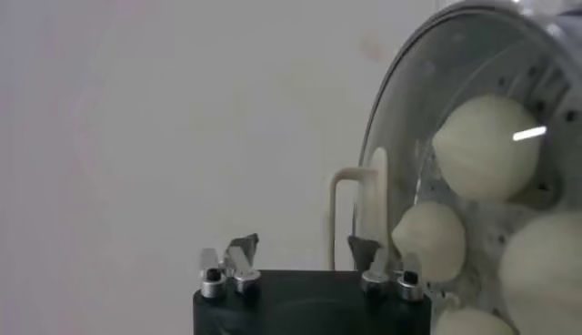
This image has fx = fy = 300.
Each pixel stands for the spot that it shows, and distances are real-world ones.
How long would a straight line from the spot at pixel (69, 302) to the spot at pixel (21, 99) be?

35 cm

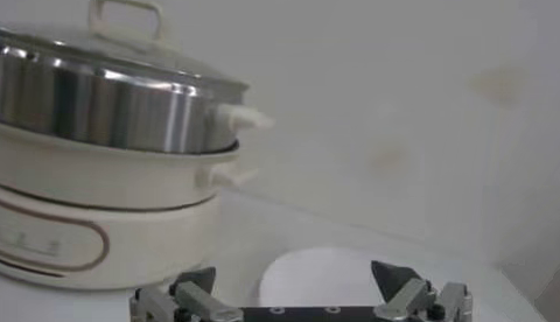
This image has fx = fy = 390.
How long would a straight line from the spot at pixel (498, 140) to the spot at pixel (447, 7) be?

25 cm

